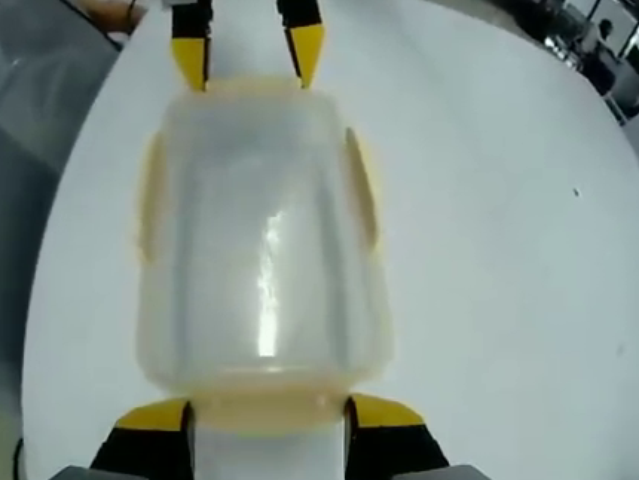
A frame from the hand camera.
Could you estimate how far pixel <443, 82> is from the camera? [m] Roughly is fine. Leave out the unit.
0.35
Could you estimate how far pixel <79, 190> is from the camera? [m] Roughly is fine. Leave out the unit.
0.21
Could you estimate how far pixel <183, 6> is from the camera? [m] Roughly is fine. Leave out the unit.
0.13
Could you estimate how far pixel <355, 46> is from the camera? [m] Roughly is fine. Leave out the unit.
0.35
